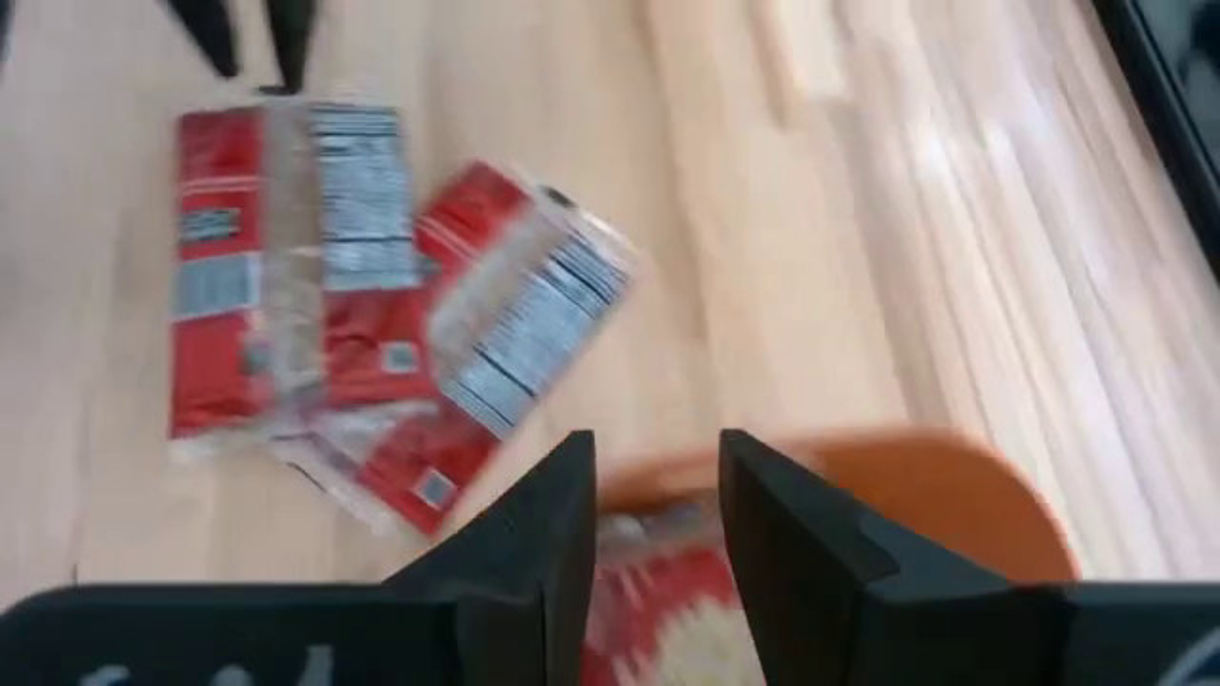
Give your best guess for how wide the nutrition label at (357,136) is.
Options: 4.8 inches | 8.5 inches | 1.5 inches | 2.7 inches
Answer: 1.5 inches
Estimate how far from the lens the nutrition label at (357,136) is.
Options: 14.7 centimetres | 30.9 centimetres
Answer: 30.9 centimetres
